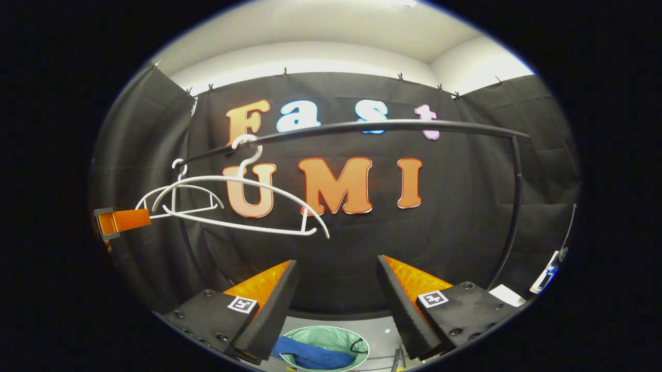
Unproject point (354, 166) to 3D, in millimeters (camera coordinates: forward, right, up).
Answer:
(820, 111, 132)

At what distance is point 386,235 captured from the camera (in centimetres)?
86.7

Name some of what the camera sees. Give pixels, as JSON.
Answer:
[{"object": "garment rail", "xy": [388, 125]}, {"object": "white ceiling", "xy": [320, 26]}]

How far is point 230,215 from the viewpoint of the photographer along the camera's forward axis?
2.644 feet

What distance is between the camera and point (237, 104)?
2.501 ft

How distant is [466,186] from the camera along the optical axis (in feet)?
2.922

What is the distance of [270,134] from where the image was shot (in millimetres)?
789

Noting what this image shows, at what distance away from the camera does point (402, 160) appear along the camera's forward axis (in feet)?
2.775

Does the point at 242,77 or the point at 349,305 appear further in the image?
the point at 349,305

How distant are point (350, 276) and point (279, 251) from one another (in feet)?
1.509

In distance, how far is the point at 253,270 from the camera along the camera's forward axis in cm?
86.1

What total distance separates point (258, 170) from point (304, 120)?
15.18 inches

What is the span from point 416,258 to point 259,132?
1.276m

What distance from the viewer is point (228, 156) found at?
771 mm

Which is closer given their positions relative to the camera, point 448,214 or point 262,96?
point 262,96

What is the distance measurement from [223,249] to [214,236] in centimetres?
11.2

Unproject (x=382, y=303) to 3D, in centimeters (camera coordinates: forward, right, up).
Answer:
(91.5, 37.9, -97.2)
